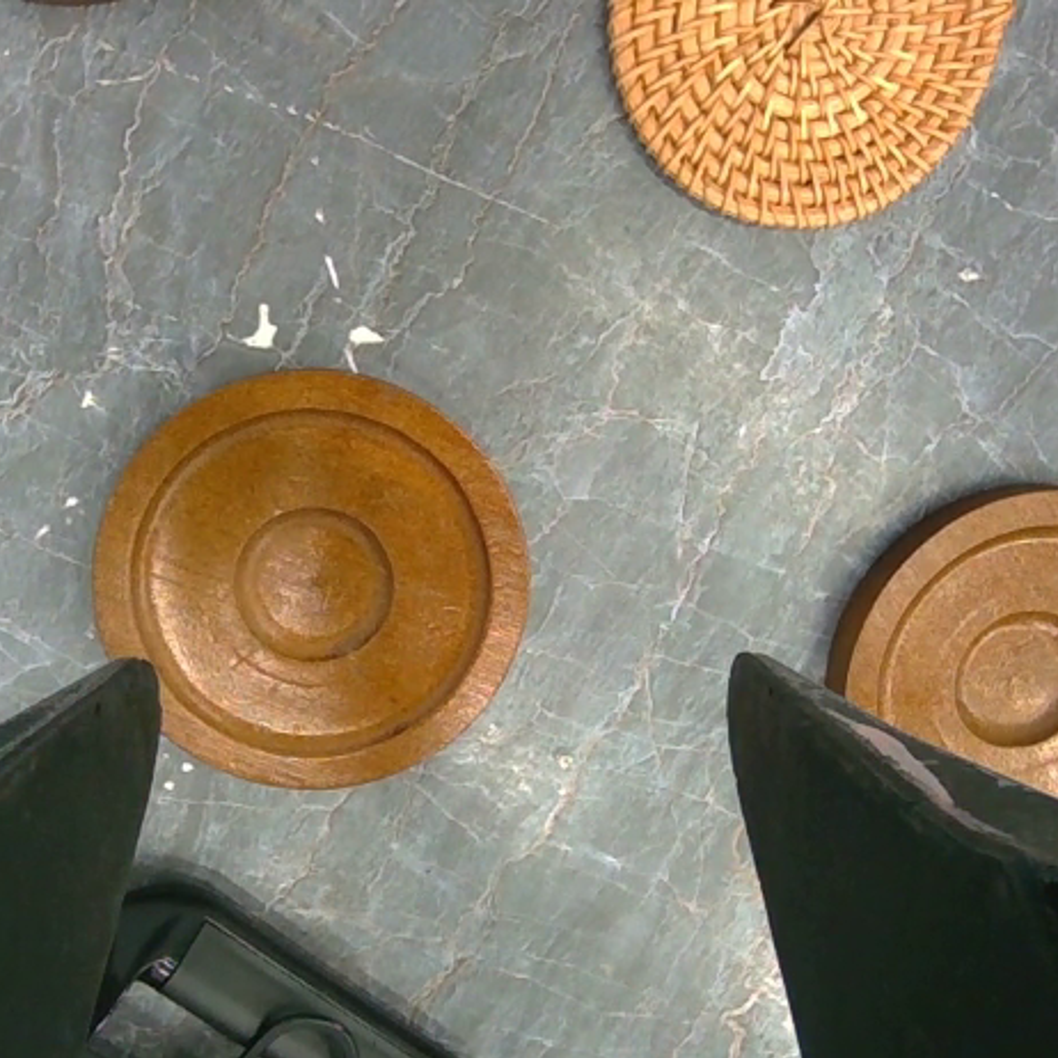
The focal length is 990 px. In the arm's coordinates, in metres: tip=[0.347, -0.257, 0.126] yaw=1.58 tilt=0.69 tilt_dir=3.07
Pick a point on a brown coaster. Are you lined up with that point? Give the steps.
Brown coaster: at (310, 571)
Spot straight below the gripper: (413, 546)
Offset right in the picture ≈ -0.027 m
Offset up in the picture ≈ -0.007 m
Picture right, in the arm's axes = (cos(yaw), sin(yaw)) = (cos(1.58), sin(1.58)) = (-0.009, 1.000)
Picture up, in the arm's axes = (-sin(yaw), cos(yaw)) = (-1.000, -0.009)
Move = offset right × picture right + offset up × picture up = -0.027 × (-0.009, 1.000) + (-0.007) × (-1.000, -0.009) = (0.007, -0.027) m
New position = tip + move = (0.347, -0.257) + (0.007, -0.027) = (0.354, -0.284) m
Length of the move = √(0.007² + (-0.027)²) = 0.028 m
Lined up (within 0.02 m)? 0.028 ≥ 0.02, so no
